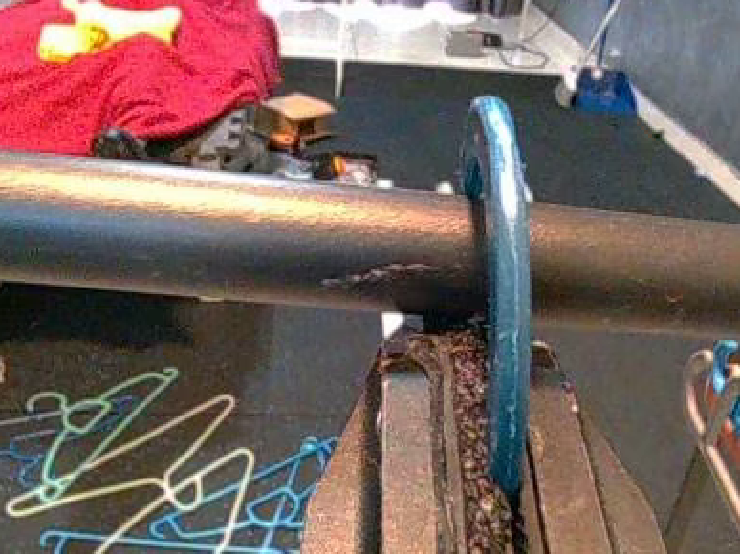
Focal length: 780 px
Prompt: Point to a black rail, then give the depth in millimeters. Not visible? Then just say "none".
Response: (109, 226), 105 millimeters

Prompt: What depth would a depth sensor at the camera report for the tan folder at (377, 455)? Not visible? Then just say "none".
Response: none

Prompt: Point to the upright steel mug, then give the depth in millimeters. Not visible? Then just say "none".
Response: none

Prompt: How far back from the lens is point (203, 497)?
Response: 1108 millimeters.

